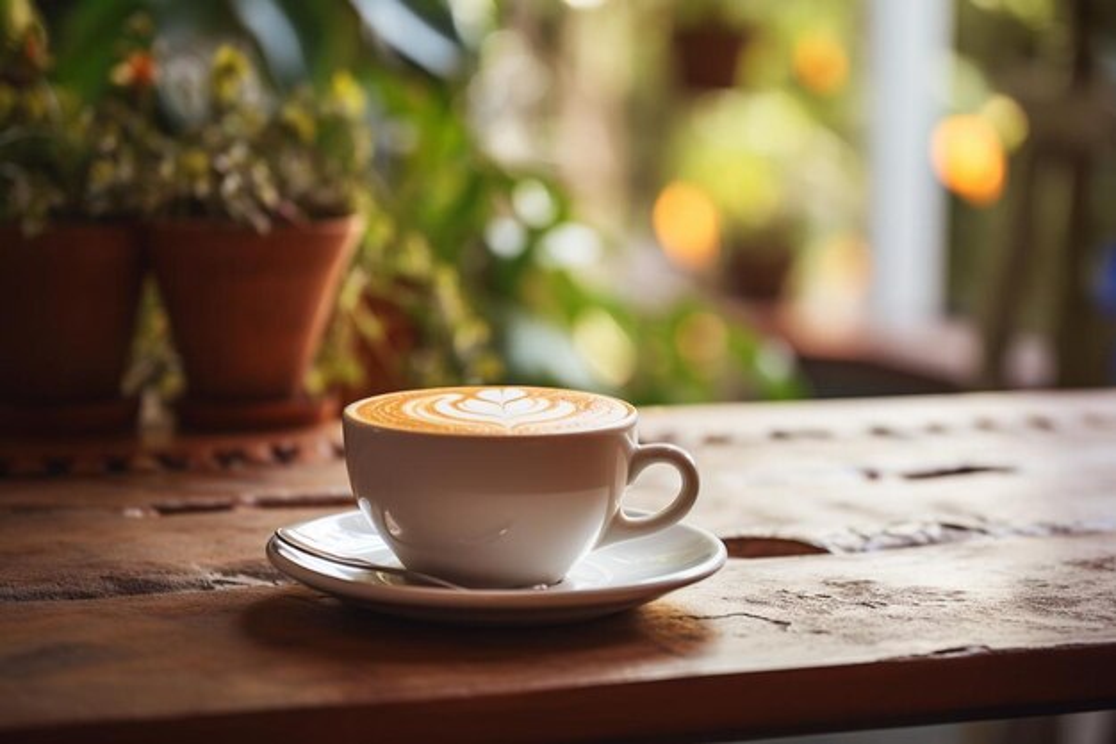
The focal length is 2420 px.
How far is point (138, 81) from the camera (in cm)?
127.9
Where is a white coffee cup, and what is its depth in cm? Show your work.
Position in the image: (501, 477)
Edge pixels: (348, 470), (697, 487)
Span in the image = √((697 - 348)² + (487 - 470)²) = 349 px
Actual span ≈ 12.6 cm
Distance = focal length · actual span / span in the image = 2420 · 12.6 / 349 = 87.4 cm
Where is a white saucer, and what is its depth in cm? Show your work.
Position in the image: (503, 607)
Edge pixels: (268, 557), (713, 571)
Span in the image = √((713 - 268)² + (571 - 557)²) = 445 px
Actual span ≈ 16.1 cm
Distance = focal length · actual span / span in the image = 2420 · 16.1 / 445 = 87.6 cm
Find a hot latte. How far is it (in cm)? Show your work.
Position in the image: (494, 409)
Edge pixels: (352, 409), (633, 413)
Span in the image = √((633 - 352)² + (413 - 409)²) = 281 px
Actual span ≈ 10.4 cm
Distance = focal length · actual span / span in the image = 2420 · 10.4 / 281 = 89.6 cm
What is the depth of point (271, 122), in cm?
130.1
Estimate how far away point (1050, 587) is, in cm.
93.3
